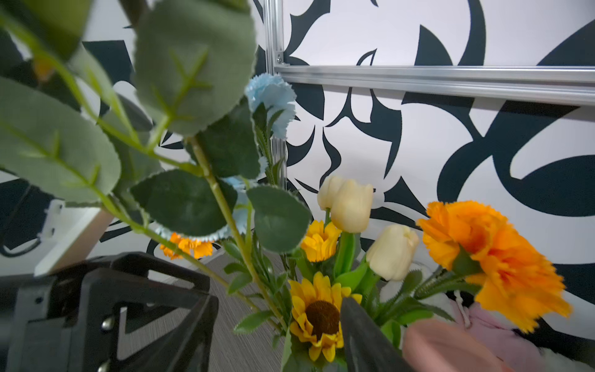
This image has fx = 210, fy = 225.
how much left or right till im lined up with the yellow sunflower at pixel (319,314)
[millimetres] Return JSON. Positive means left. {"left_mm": -29}
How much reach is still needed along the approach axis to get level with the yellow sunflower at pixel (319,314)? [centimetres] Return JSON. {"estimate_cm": 6}
